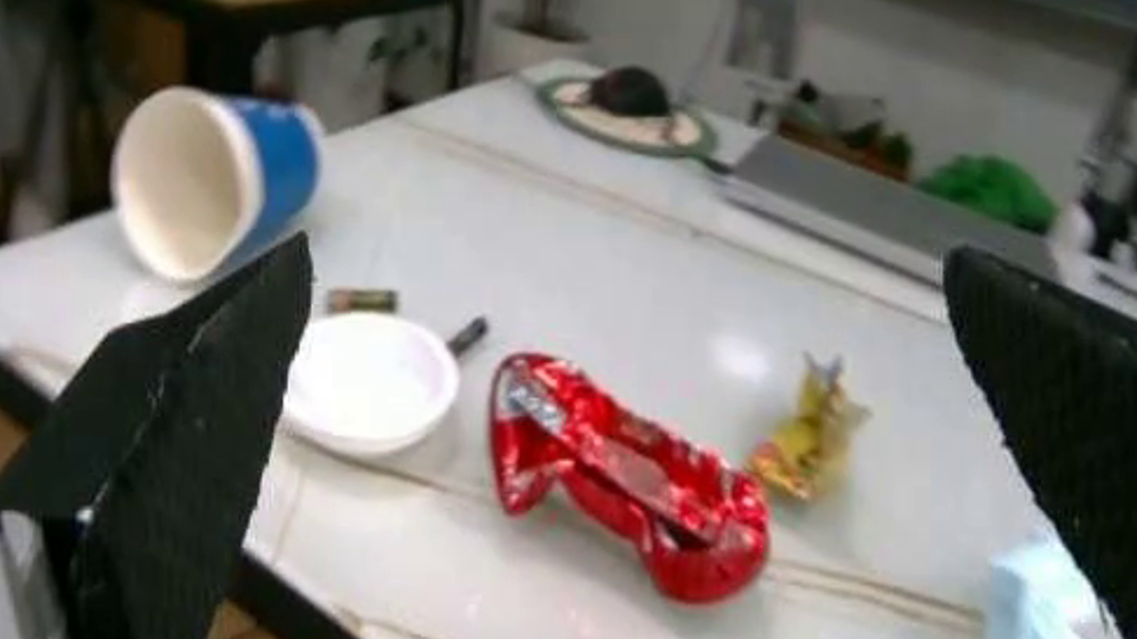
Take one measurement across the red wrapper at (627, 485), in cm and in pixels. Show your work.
Real span ≈ 12.3 cm
Opposite edges: (489, 412), (766, 559)
Apparent span = √((766 − 489)² + (559 − 412)²) = 314 px
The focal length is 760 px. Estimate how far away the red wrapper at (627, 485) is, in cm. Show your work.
Distance = focal length × real span ÷ apparent span = 760 × 12.3 ÷ 314 = 29.8 cm
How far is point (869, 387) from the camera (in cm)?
50.3
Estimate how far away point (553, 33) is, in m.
2.555
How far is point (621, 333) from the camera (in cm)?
49.4
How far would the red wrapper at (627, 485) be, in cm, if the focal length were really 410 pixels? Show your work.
Distance = focal length × real span ÷ apparent span = 410 × 12.3 ÷ 314 = 16.1 cm
